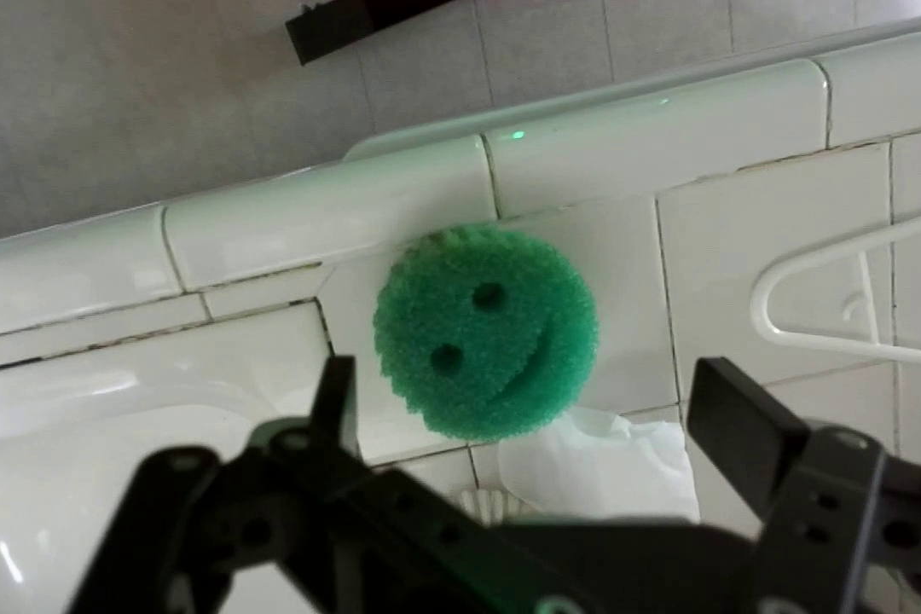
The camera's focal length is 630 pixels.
- Wider than 7.7 cm? I mean the green round sponge.
- Yes.
